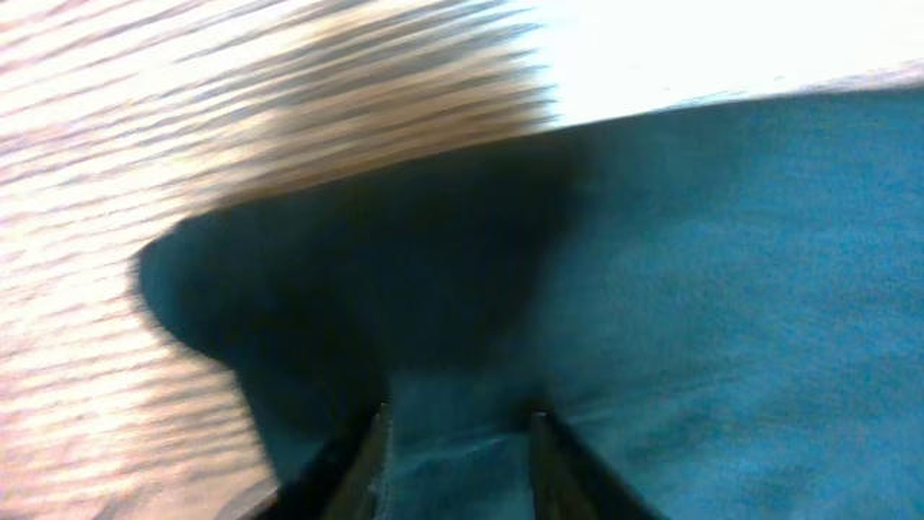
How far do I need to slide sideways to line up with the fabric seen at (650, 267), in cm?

right 3.9

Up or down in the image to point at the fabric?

up

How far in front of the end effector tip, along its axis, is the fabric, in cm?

1.5

